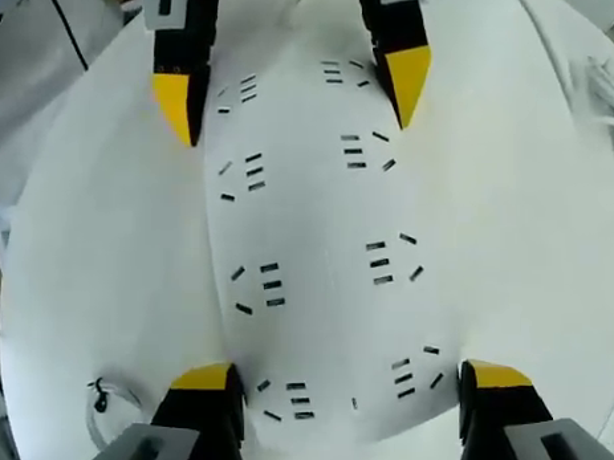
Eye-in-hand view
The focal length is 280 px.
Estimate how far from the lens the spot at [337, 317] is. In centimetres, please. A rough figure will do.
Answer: 10
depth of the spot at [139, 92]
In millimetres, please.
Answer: 168
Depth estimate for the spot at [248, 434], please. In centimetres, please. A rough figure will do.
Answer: 11
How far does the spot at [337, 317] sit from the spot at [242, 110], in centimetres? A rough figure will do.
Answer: 10
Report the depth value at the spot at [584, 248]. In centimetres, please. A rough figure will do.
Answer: 11
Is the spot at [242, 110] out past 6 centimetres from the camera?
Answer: Yes
